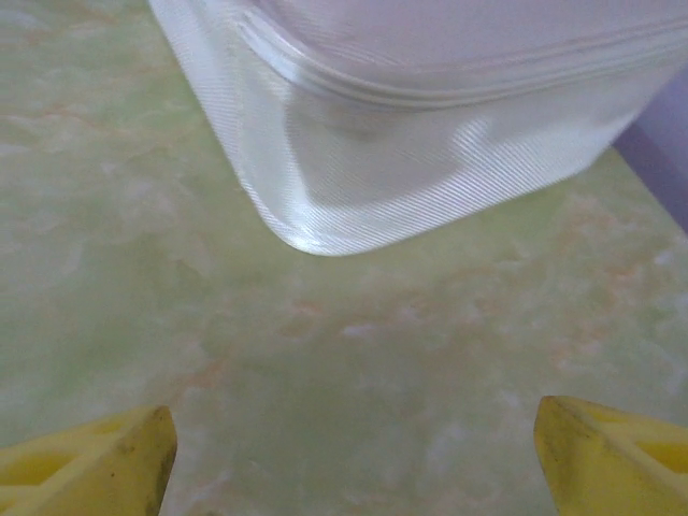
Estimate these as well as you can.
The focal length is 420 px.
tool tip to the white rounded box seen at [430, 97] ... 92 mm
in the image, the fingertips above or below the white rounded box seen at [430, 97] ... below
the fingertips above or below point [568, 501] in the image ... above
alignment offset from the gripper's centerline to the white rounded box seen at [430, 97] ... right: 23 mm, then up: 64 mm
